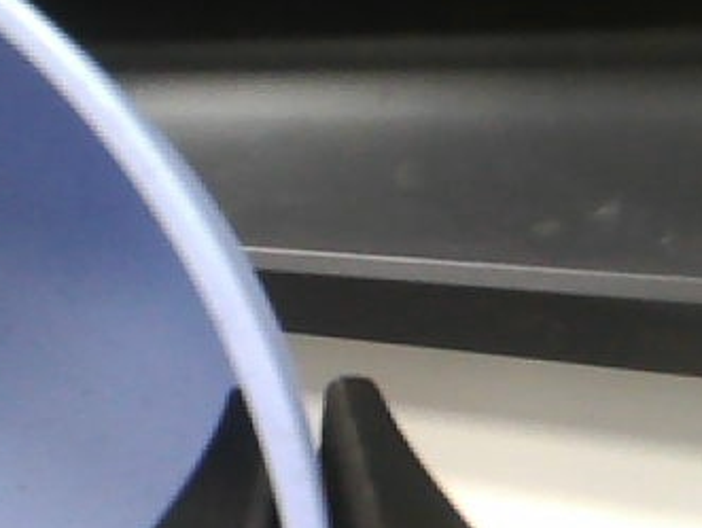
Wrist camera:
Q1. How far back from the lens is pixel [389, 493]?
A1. 9.0 centimeters.

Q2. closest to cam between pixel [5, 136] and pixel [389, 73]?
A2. Pixel [5, 136].

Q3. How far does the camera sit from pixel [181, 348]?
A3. 14.3 centimeters.

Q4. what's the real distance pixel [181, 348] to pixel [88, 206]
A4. 2.3 centimeters.

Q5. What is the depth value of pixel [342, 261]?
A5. 33.2 centimeters.

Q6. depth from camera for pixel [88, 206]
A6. 13.9 centimeters.

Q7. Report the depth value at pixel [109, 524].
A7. 15.3 centimeters.

